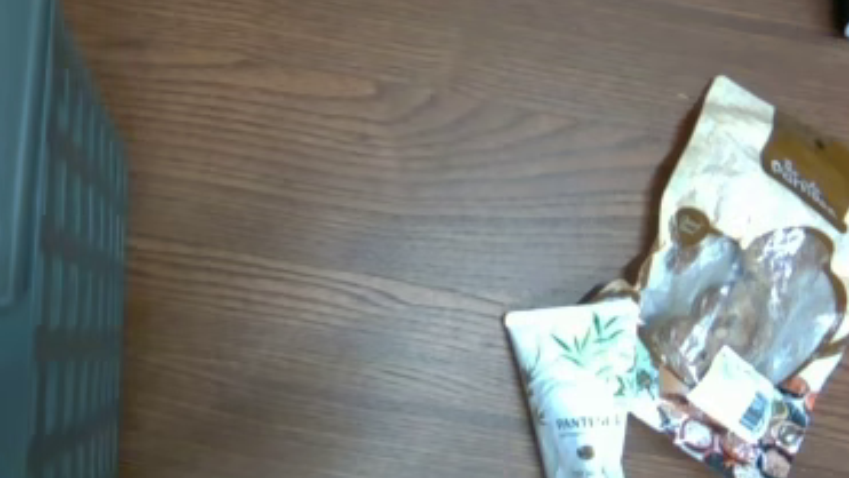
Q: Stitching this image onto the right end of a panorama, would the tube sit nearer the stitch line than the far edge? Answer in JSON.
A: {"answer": "no"}
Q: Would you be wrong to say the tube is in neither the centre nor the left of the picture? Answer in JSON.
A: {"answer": "no"}
